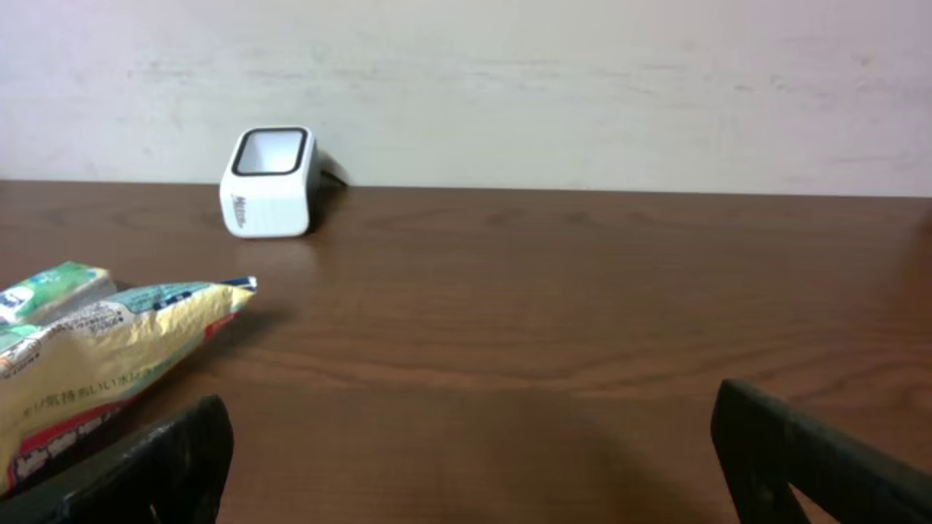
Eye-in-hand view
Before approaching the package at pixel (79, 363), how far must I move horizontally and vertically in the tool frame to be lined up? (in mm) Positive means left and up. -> +204, -82
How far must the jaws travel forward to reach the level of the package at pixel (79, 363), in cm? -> 13.0
